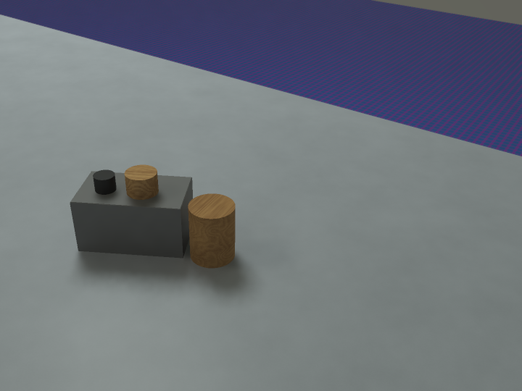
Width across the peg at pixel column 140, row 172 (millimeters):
25 millimetres
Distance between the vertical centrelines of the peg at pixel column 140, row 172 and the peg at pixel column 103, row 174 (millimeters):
30 millimetres
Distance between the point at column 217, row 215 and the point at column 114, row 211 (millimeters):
81 millimetres
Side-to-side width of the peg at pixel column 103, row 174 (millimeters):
17 millimetres
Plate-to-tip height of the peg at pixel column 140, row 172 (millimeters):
18 millimetres
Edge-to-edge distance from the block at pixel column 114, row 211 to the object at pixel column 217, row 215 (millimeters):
5 millimetres
